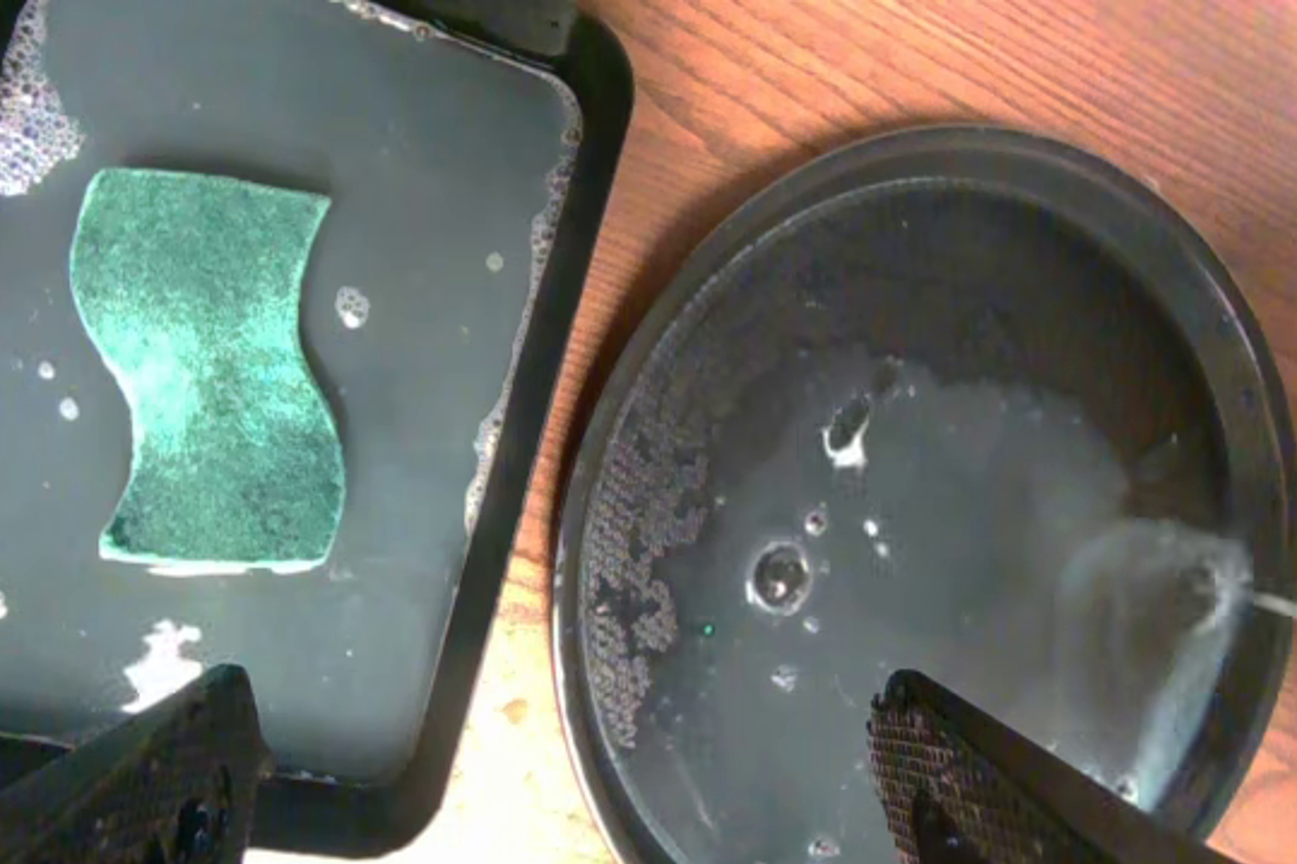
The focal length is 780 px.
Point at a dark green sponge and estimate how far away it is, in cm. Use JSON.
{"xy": [193, 241], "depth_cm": 22.4}
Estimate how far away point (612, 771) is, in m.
0.29
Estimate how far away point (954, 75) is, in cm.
32.4
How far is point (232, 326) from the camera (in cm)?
23.1
